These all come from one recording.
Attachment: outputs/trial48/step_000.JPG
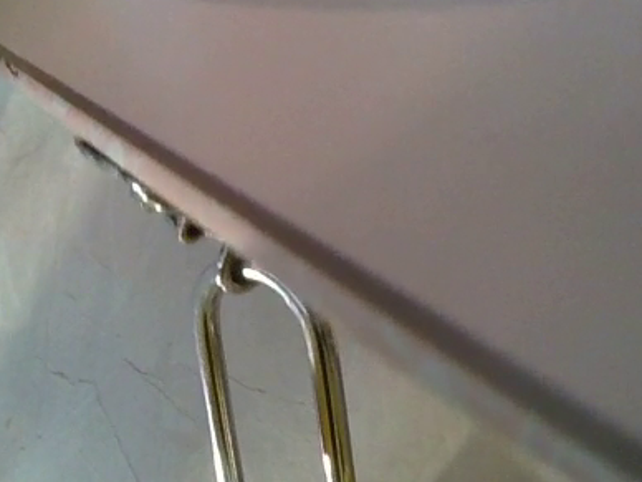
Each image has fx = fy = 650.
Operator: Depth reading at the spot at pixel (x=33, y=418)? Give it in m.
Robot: 0.22 meters.
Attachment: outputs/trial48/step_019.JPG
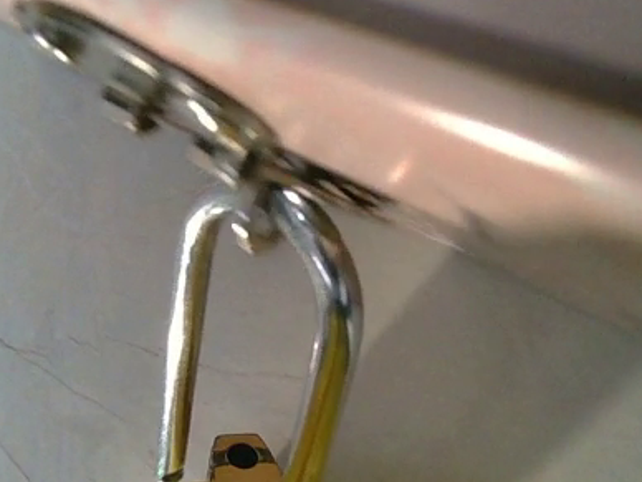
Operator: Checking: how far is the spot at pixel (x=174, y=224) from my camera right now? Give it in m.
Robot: 0.13 meters.
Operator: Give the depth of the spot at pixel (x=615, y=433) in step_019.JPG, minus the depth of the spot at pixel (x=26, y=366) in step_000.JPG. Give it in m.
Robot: -0.13 meters.
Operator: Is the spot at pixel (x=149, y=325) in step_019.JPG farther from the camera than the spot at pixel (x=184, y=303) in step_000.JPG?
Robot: No.
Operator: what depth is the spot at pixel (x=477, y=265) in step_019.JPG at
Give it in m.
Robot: 0.11 meters.
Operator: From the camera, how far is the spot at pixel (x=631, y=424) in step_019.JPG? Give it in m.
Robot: 0.09 meters.
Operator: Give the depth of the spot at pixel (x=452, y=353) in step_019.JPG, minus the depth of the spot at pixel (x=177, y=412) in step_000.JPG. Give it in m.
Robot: -0.06 meters.
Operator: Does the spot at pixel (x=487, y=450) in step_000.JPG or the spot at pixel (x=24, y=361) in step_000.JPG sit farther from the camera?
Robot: The spot at pixel (x=24, y=361) in step_000.JPG.
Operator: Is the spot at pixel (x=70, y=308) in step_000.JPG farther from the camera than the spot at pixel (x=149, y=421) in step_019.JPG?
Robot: Yes.
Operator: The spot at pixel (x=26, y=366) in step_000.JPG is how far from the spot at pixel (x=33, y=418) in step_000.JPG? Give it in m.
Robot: 0.02 meters.
